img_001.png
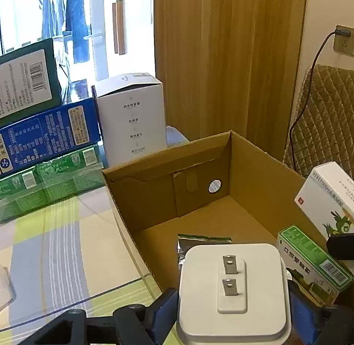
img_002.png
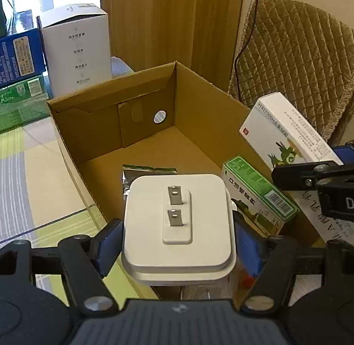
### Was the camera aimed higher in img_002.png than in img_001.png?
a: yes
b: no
b

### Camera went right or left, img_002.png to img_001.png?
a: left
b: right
a

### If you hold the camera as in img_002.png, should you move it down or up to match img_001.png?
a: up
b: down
a

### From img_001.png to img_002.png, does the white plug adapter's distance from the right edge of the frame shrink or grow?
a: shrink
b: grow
b

